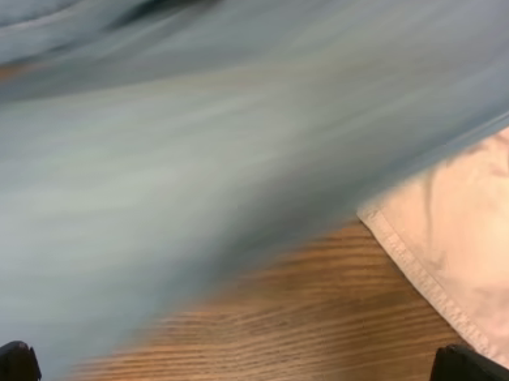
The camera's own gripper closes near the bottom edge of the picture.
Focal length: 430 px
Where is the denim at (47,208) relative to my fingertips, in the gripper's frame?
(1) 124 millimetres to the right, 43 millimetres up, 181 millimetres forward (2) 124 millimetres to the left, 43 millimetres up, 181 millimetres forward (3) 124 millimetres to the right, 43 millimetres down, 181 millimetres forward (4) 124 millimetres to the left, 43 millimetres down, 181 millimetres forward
4
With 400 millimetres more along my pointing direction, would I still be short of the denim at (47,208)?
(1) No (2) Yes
1
